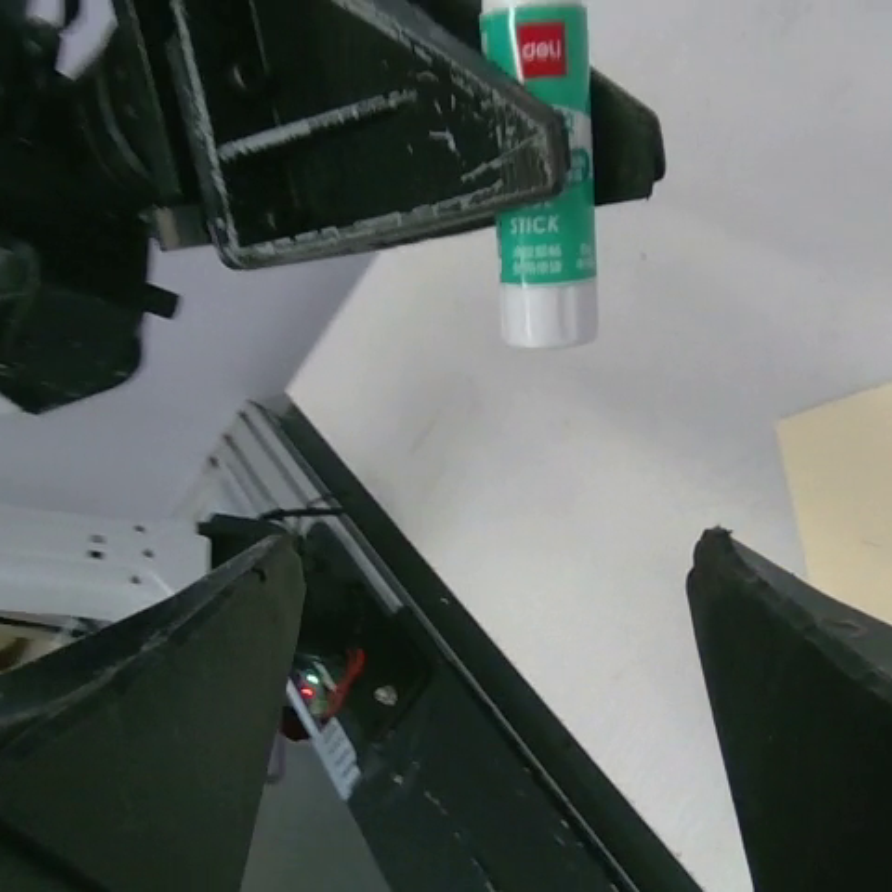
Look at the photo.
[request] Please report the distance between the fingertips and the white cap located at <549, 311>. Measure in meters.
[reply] Something like 0.046m.
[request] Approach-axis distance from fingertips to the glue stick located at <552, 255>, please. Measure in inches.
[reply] Around 1.7in to go.
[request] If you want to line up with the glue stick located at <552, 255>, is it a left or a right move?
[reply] For the glue stick located at <552, 255>, it's right.
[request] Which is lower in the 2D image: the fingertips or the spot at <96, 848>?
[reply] In the 2D image, the spot at <96, 848> appears lower than the fingertips.
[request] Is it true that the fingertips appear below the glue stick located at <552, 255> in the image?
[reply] Yes.
